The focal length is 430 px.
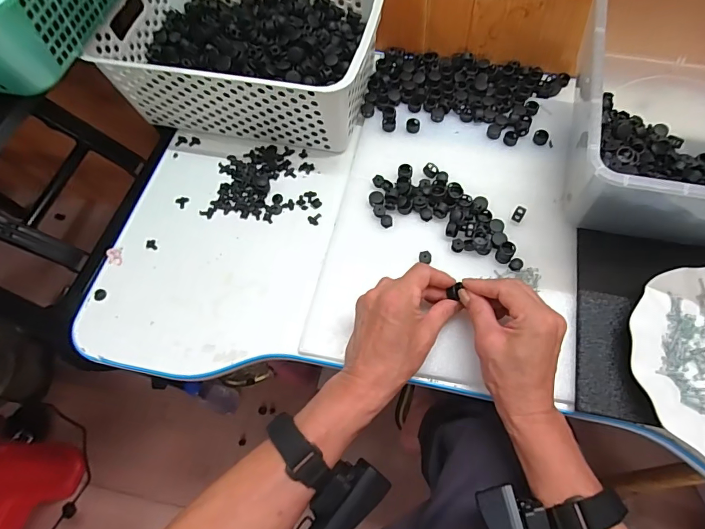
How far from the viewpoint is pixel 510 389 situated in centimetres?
34.2

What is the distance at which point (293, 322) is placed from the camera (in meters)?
0.446

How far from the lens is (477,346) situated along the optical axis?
0.364m

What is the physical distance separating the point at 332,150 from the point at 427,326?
0.264 meters

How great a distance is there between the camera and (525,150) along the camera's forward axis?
0.503 metres

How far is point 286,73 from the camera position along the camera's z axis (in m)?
0.488

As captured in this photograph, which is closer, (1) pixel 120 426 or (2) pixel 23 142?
(1) pixel 120 426

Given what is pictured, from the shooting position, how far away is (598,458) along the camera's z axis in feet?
3.000

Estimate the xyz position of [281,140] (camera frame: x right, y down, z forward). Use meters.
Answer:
(-0.085, -0.152, 0.539)

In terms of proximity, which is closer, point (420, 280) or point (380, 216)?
point (420, 280)

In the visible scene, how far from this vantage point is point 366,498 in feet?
1.131

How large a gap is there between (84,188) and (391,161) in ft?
3.954

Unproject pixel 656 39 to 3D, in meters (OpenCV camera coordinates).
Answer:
(0.382, -0.283, 0.506)

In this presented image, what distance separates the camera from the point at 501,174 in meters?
0.495

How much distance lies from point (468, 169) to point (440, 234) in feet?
0.315

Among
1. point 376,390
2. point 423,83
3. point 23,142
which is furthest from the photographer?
point 23,142

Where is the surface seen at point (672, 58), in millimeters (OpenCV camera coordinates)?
(401, -258, 502)

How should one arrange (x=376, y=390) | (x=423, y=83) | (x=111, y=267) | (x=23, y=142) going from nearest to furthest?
(x=376, y=390) < (x=111, y=267) < (x=423, y=83) < (x=23, y=142)

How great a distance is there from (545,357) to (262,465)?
0.241 metres

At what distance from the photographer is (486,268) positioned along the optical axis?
0.444 metres

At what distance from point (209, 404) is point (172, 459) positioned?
164 mm

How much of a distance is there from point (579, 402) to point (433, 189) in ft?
0.857

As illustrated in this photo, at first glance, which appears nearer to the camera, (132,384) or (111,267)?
(111,267)
